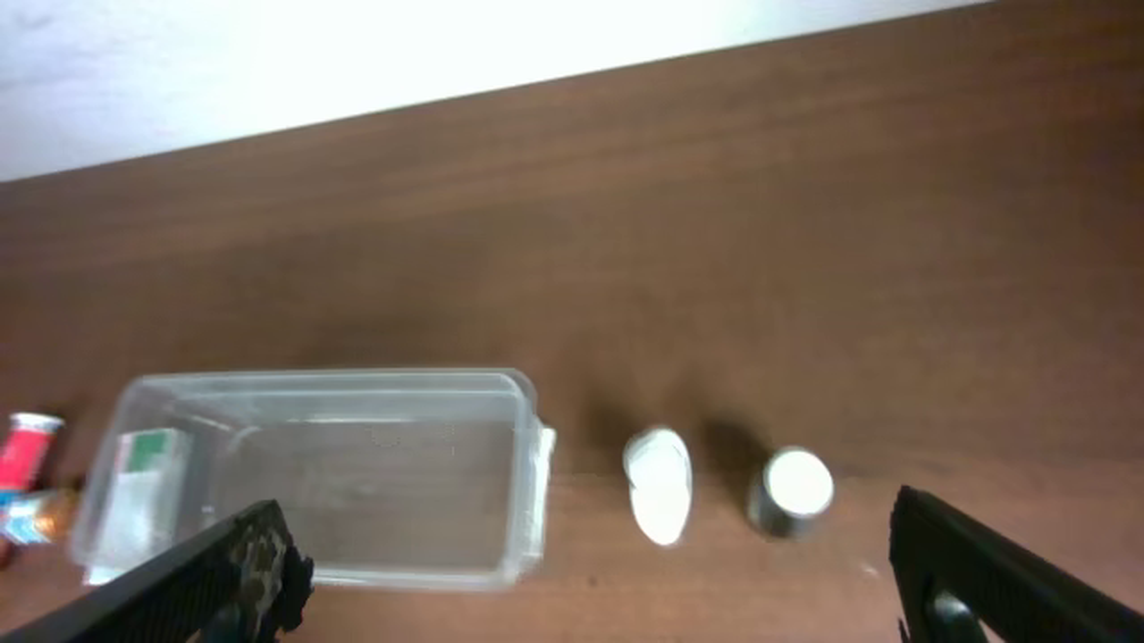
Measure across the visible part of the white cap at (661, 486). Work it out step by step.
Real size ≈ 3.4 cm
Edge pixels: (631, 492), (691, 481)
Apparent size = sqrt((691 - 631)^2 + (492 - 481)^2) = 61 px
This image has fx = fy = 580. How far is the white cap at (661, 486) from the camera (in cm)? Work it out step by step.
Distance = focal length * real size / apparent size = 580 * 3.4 / 61 = 32.3 cm
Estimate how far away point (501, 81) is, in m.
0.604
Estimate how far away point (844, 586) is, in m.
0.371
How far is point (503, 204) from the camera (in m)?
0.553
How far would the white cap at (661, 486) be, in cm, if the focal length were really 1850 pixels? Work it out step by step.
Distance = focal length * real size / apparent size = 1850 * 3.4 / 61 = 103.1 cm
